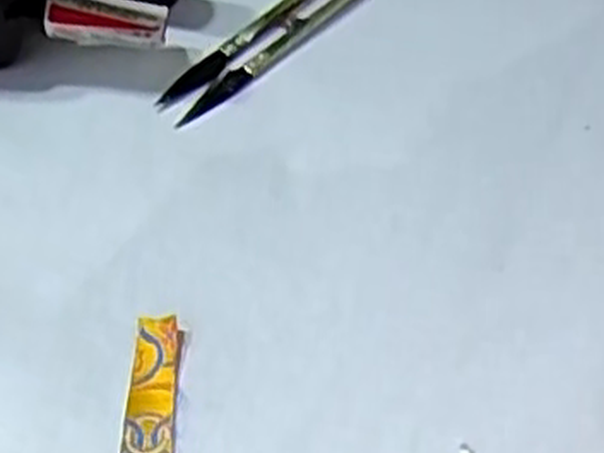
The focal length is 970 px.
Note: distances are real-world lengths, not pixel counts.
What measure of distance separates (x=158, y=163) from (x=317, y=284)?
7.9 cm

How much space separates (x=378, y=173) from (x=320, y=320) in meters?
0.061

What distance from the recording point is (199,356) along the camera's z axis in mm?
312

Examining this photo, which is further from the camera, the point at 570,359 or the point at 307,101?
the point at 307,101

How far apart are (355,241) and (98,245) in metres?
0.090

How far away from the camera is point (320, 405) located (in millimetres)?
301

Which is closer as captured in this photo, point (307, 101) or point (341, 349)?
point (341, 349)

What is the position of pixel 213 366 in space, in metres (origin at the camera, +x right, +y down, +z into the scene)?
(-0.028, 0.044, 0.310)

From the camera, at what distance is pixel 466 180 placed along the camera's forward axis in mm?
345

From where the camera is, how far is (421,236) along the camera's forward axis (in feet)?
1.085

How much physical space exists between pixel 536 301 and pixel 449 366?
1.49 inches

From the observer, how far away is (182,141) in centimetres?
36.2

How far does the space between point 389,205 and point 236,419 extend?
92 millimetres

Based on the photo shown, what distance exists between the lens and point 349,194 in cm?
34.3

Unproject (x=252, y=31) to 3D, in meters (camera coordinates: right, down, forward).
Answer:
(-0.020, -0.079, 0.389)

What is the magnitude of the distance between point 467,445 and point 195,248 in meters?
0.114

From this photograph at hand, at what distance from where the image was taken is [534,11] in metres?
0.400

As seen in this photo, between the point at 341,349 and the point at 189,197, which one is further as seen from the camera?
the point at 189,197

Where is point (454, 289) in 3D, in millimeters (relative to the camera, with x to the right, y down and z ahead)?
(50, 21, 321)

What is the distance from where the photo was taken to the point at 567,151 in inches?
13.83

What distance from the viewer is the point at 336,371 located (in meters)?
0.308
